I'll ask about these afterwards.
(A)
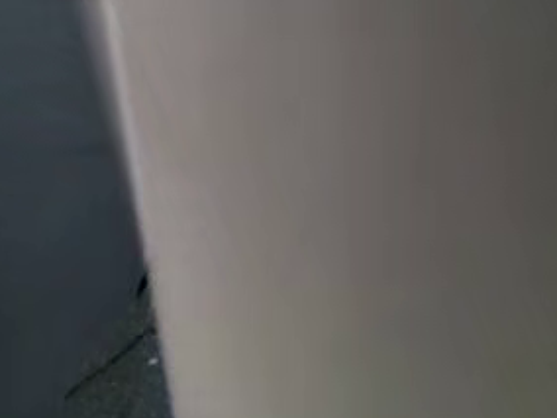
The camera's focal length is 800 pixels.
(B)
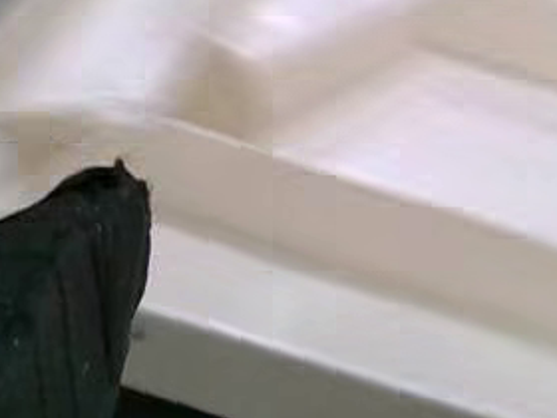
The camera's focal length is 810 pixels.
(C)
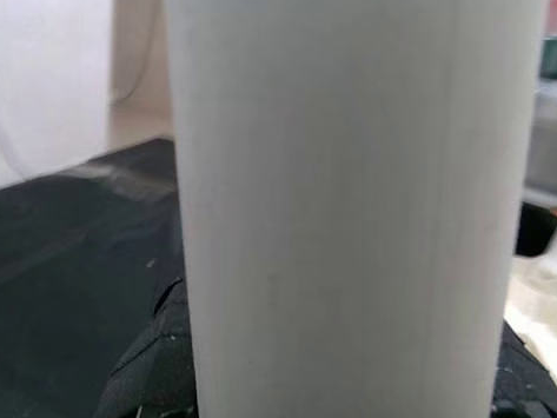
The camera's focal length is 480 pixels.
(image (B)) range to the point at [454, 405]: 16.3 cm
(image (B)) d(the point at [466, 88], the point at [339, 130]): 4.9 cm
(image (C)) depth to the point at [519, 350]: 7.2 cm
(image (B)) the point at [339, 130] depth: 22.7 cm
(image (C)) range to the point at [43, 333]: 36.1 cm
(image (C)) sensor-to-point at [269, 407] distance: 5.4 cm
